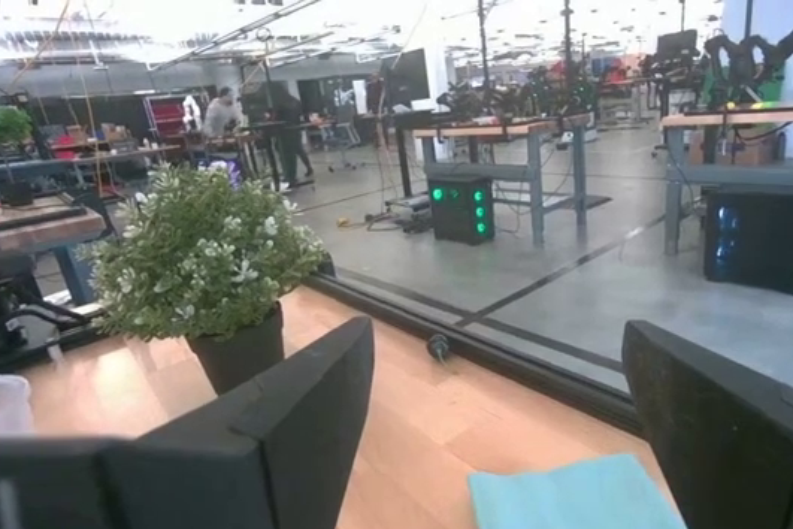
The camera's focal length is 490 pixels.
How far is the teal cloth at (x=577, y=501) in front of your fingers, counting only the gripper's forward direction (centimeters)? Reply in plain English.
Projected onto the approach axis, the distance from the fingertips to the teal cloth at (x=577, y=501) comes to 12.6 cm.

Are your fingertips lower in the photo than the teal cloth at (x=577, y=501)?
No.

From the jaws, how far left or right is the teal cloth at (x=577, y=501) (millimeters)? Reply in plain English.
To line the gripper up with the teal cloth at (x=577, y=501), it needs to move 64 mm to the right.

